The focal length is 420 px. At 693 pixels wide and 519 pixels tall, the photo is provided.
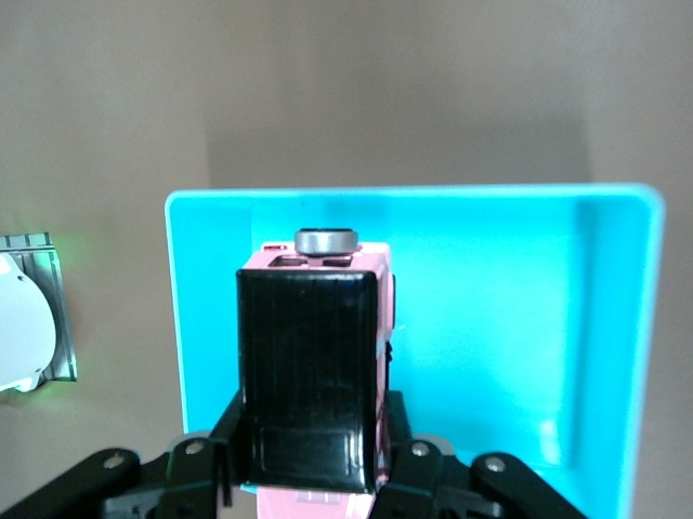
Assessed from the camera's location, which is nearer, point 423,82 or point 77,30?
point 423,82

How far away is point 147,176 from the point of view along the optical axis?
416 mm

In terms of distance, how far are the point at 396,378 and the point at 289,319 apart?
0.245m

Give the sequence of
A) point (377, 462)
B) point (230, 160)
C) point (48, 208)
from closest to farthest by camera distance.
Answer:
point (377, 462), point (230, 160), point (48, 208)

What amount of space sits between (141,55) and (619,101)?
40.7cm

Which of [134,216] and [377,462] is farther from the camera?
[134,216]

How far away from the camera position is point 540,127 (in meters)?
0.289

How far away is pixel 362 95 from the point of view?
328 millimetres

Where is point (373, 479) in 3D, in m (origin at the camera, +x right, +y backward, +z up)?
(0.008, -0.132, -0.069)

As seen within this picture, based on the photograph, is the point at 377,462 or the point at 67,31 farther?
the point at 67,31

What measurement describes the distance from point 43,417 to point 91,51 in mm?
455

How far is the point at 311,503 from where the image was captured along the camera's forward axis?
147mm

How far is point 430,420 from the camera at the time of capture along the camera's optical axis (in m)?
0.348

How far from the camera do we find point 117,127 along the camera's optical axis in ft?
1.377

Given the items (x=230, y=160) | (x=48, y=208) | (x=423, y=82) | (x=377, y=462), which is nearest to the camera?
(x=377, y=462)

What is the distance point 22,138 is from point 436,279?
0.487 meters

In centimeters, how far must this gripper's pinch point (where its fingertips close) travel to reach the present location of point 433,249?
19.9

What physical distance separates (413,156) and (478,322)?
0.140 meters

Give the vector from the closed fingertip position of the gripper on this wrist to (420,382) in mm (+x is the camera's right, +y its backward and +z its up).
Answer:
(70, -184, -41)

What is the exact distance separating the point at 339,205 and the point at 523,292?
0.160 meters

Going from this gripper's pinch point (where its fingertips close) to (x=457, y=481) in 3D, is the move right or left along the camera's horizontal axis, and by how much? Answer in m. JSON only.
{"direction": "right", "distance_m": 0.039}

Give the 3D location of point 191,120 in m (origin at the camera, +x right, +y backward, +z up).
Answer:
(-0.147, -0.388, 0.131)

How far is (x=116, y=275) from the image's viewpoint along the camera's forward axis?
1.481ft

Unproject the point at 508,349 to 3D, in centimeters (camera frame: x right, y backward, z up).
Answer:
(12.5, -32.7, -7.0)

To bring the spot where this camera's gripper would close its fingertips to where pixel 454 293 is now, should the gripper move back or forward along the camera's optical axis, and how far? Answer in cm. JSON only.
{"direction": "forward", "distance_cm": 17.0}

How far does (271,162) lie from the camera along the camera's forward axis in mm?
367

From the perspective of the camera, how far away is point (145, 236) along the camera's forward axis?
428 millimetres
